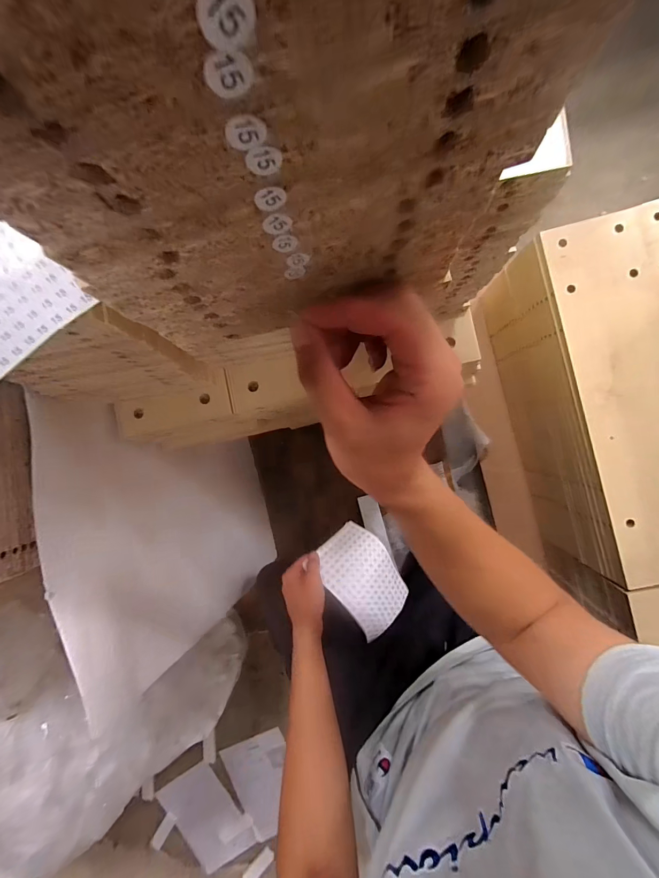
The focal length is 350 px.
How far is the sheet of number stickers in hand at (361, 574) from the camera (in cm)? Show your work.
Edge pixels: (331, 537), (395, 619)
Physical size ≈ 17.6 cm
Size in the image = √((395 - 331)² + (619 - 537)²) = 104 px
Distance from the camera = focal length · physical size / size in the image = 350 · 17.6 / 104 = 59.2 cm
